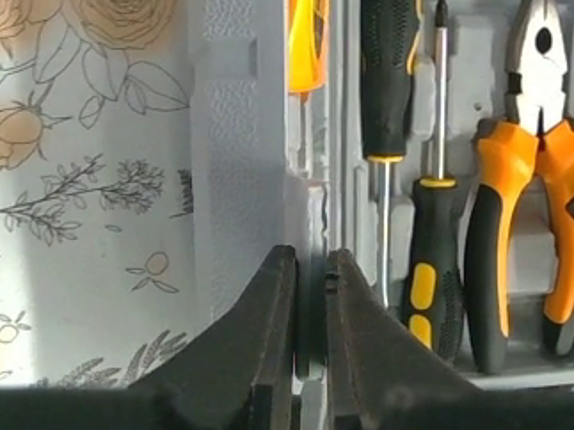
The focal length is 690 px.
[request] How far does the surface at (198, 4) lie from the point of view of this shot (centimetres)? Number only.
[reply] 14.5
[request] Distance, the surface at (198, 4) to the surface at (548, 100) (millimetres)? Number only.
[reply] 177
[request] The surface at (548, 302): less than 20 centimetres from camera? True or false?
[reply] False.
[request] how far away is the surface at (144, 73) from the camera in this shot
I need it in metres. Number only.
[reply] 0.222
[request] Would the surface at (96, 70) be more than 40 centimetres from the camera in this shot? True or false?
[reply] False.
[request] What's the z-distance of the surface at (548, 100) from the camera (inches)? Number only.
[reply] 10.7
